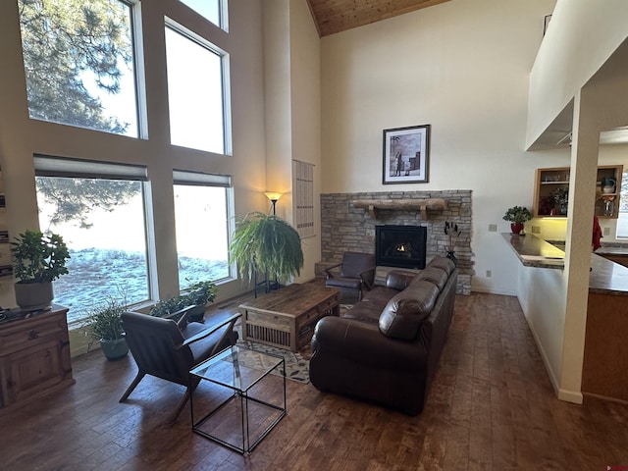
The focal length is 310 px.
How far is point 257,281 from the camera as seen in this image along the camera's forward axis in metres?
5.51

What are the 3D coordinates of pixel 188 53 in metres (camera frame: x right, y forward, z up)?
(-1.77, 4.38, 2.58)

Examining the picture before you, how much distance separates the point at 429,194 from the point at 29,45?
5.46m

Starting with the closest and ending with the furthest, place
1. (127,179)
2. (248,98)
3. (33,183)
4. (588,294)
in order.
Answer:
(588,294), (33,183), (127,179), (248,98)

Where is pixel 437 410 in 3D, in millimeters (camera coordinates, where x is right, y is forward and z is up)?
(906, 2273, -1289)

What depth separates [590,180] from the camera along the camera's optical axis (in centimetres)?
220

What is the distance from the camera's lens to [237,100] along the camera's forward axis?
5105 mm

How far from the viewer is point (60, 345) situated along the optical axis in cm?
259

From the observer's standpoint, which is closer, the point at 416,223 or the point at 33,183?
the point at 33,183

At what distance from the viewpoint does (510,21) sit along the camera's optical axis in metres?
4.78

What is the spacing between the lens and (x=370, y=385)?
2283mm

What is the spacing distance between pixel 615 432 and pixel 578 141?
197 cm

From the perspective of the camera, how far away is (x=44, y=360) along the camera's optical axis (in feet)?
8.21

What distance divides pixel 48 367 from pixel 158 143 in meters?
2.63

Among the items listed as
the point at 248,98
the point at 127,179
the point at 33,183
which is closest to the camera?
the point at 33,183

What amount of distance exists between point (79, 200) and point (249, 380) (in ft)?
8.91

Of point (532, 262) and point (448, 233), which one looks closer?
point (532, 262)

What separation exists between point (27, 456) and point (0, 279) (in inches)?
60.2

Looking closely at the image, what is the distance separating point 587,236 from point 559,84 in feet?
4.84

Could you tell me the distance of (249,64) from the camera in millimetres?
5309

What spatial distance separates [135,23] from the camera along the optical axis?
3.64 metres

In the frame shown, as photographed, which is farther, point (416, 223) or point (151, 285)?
point (416, 223)

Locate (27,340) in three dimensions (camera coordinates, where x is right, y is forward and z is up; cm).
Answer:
(-222, 239, -82)
